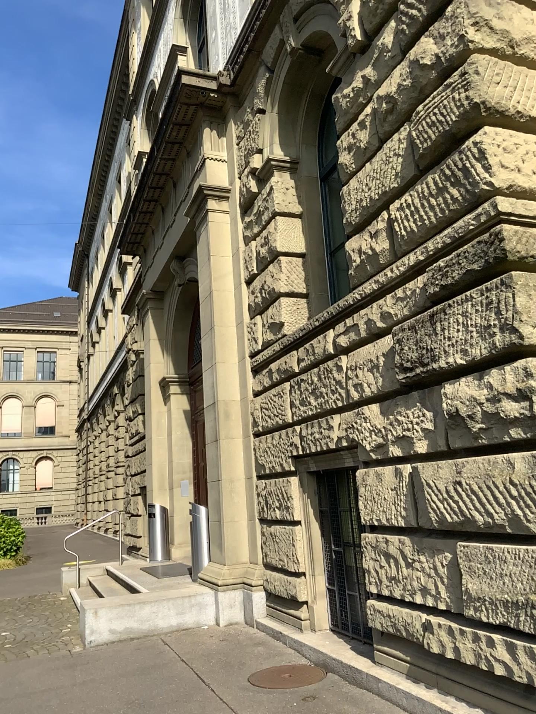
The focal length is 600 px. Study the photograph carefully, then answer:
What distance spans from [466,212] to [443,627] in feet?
8.89

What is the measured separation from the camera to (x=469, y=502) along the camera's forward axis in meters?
3.63

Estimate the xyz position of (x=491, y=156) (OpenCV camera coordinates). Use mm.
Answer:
(1420, -1222, 3773)

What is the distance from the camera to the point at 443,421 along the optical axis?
3959 millimetres

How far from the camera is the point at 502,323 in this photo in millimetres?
3484

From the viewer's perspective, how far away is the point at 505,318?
3.46 meters

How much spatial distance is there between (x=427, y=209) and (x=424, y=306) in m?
0.72

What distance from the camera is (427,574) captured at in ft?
13.1

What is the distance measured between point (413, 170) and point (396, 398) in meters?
1.72

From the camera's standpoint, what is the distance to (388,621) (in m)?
4.44

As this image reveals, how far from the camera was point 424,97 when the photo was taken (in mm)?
4281

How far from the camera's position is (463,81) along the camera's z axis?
3.98 m

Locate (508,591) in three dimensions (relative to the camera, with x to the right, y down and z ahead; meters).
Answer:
(1.33, 1.33, 3.29)

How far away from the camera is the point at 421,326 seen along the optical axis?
4.16m

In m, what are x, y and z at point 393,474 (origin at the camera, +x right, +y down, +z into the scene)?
(0.95, 0.94, 4.47)
